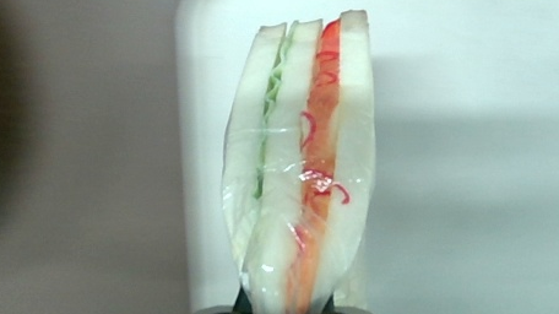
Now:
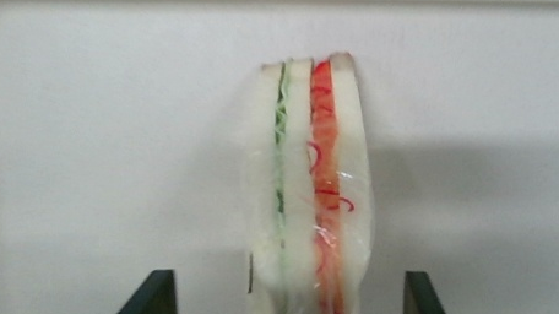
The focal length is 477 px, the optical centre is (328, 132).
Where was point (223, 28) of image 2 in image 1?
[405, 4]
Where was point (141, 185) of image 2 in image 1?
hidden
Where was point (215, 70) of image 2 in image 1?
[397, 38]
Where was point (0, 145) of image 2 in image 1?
[225, 97]
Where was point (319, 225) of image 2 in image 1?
moved
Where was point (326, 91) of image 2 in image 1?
moved
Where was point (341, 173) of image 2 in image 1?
moved
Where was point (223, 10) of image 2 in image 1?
out of view
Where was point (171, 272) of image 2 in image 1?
on the gripper
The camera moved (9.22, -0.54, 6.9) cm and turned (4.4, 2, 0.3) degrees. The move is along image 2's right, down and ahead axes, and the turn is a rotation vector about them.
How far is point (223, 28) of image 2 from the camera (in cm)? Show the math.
Match in image 1: (405, 4)
Lens distortion: small
Corrected for the turn = (405, 4) rotated by (-4.4, -2, -0.3) degrees = (386, 43)
Disparity in x = 386 - 223 = 163 px
Pixels from centre = 386 - 328 = 58 px
Depth = (focal length * move right - pixels from centre * move ahead) / disparity = (477 * 9.22 - 58 * 6.9) / 163 = (4397.94 - 400.2) / 163 = 3997.74 / 163 = 24.5 cm
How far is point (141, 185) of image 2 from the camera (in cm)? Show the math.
Match in image 1: hidden, so can't triangulate
Depth by eye: about 25.2 cm
